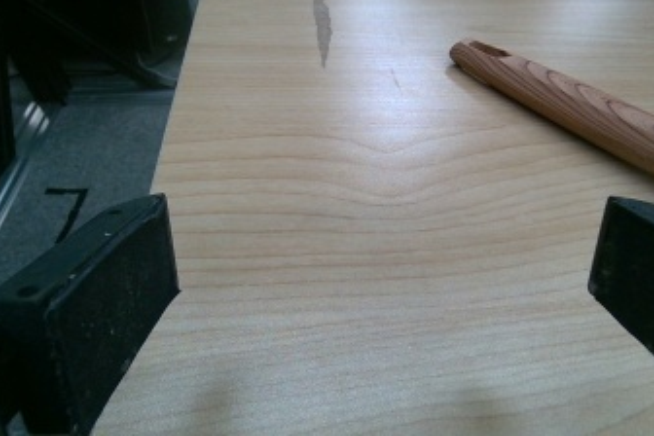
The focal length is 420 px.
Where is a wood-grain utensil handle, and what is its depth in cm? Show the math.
Position in the image: (631, 133)
Edges: (573, 132), (595, 88)
Apparent size = sqrt((595 - 573)**2 + (132 - 88)**2) = 49 px
Physical size ~ 2.0 cm
Distance from the camera = focal length * physical size / apparent size = 420 * 2.0 / 49 = 17.1 cm
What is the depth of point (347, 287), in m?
0.133
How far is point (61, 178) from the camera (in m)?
1.041
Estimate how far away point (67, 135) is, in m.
1.146
